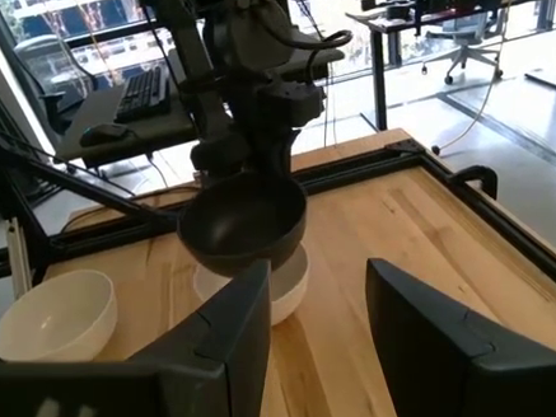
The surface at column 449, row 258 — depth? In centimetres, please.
Roughly 58.8 cm from the viewpoint.

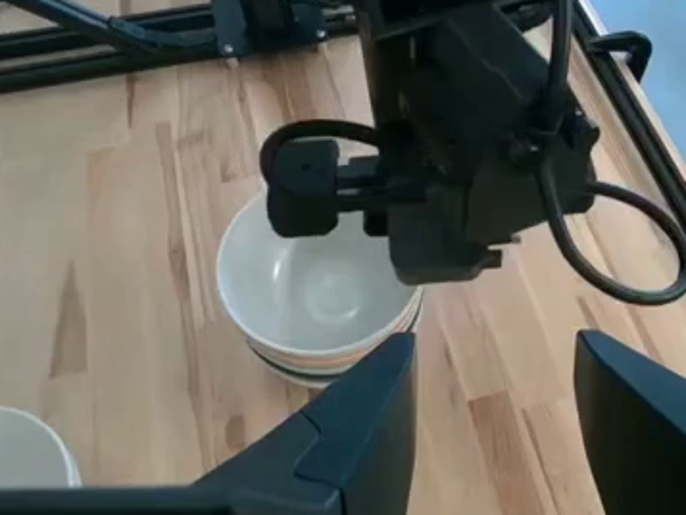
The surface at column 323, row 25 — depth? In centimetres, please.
Roughly 75.2 cm from the viewpoint.

